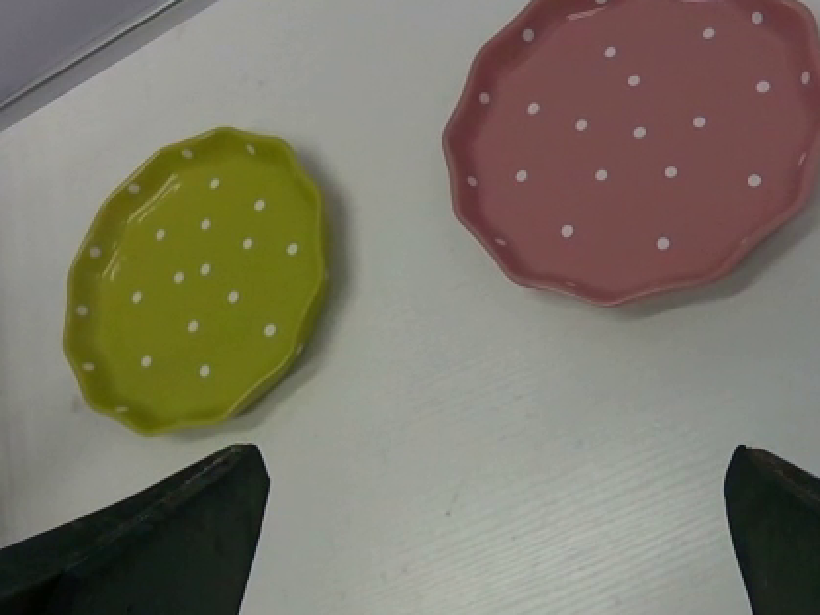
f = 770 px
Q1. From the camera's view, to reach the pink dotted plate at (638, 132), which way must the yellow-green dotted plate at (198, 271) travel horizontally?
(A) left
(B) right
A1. B

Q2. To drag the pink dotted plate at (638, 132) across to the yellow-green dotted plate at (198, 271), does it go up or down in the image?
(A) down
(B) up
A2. A

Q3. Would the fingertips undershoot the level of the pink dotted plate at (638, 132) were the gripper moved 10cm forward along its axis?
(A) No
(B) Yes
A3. B

